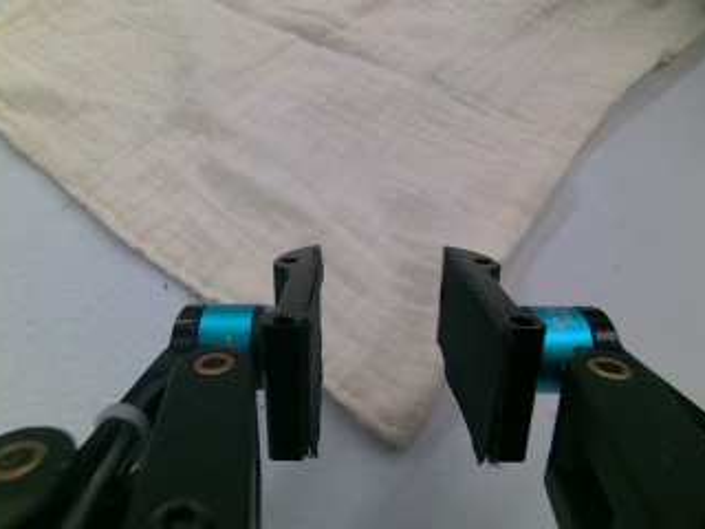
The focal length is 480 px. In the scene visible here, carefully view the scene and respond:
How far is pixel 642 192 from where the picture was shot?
188mm

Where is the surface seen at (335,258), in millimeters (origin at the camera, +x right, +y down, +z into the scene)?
(-6, -2, 168)

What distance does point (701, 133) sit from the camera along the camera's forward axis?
0.682ft

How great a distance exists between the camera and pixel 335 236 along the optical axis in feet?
0.569

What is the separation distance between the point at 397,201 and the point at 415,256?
0.026 m

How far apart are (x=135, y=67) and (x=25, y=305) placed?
135mm

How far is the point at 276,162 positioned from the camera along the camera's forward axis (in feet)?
0.639

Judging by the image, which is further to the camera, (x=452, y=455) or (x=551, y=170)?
(x=551, y=170)

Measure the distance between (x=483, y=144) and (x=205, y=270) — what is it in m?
0.124

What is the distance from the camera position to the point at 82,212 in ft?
0.586

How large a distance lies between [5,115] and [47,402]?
14.7 centimetres

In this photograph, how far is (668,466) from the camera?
53mm

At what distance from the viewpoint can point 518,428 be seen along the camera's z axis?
77 mm

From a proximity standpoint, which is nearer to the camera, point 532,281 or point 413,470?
point 413,470

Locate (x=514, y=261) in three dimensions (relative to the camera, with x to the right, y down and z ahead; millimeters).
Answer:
(56, -1, 169)

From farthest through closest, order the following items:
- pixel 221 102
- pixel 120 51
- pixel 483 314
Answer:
pixel 120 51 > pixel 221 102 > pixel 483 314

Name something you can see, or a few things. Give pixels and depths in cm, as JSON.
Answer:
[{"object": "cloth", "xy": [309, 133], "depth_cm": 20.5}]

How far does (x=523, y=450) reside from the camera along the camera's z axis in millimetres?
78
